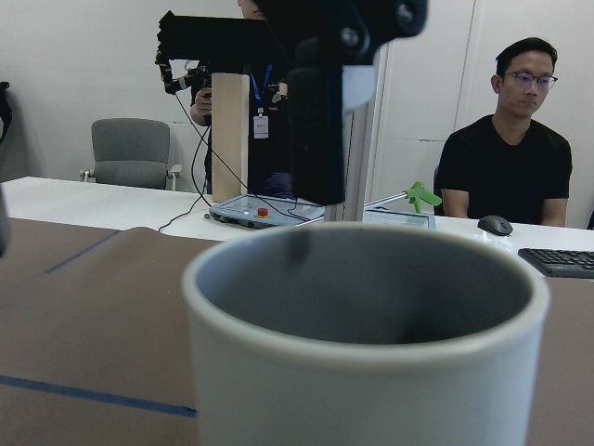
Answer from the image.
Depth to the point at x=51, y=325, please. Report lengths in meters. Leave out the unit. 0.474
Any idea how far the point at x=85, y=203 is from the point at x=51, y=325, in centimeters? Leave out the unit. 89.2
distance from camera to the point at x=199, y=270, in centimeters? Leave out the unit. 10.7
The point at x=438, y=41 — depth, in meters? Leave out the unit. 2.319
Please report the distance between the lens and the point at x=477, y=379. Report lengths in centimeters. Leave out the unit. 7.7
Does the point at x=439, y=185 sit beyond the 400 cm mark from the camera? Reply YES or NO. NO
